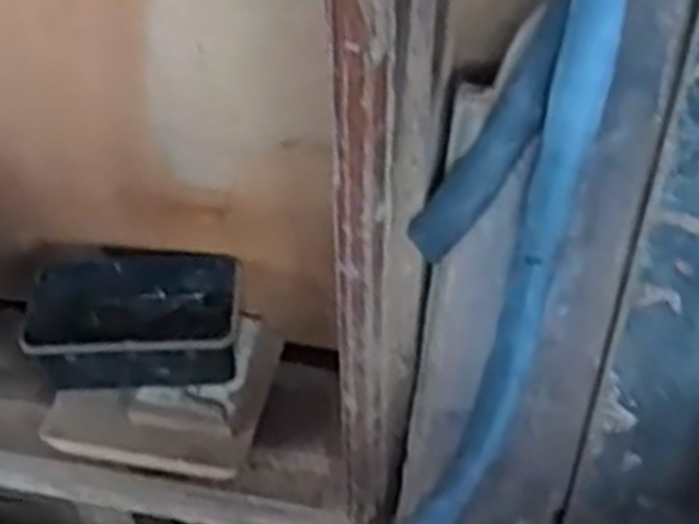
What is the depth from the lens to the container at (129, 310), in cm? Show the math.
Edges: (24, 318), (237, 318)
Physical size parallel to the image plane ≈ 15.2 cm
Apparent size = 237 − 24 = 213 px
Focal length ≈ 1010 px
Distance from the camera = focal length × physical size ÷ apparent size = 1010 × 15.2 ÷ 213 = 72.1 cm
